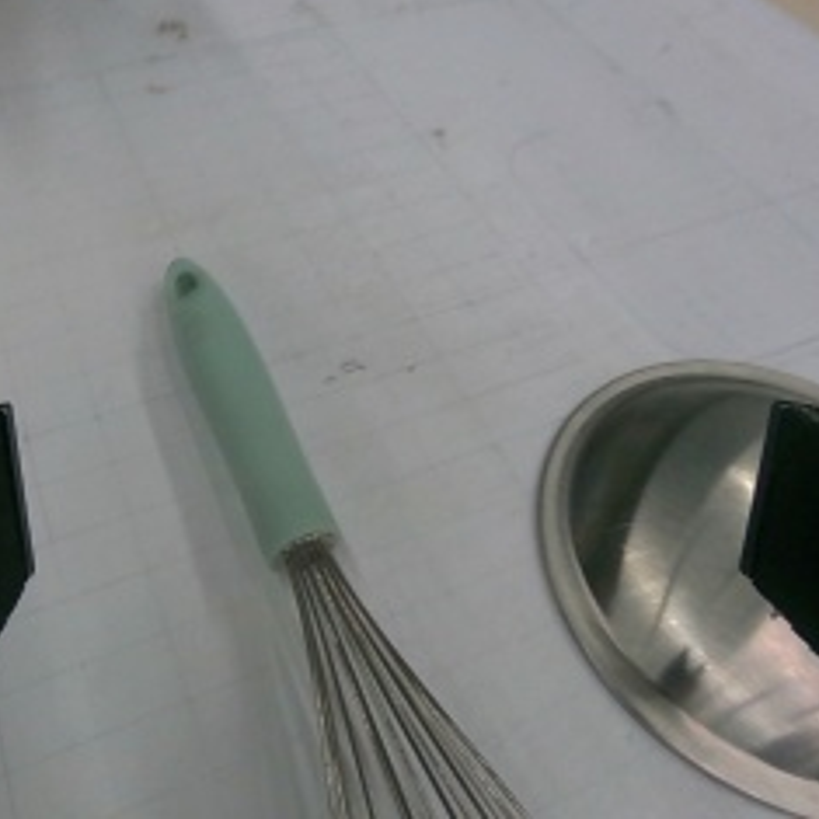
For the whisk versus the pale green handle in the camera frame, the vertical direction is down.
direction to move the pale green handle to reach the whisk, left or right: right
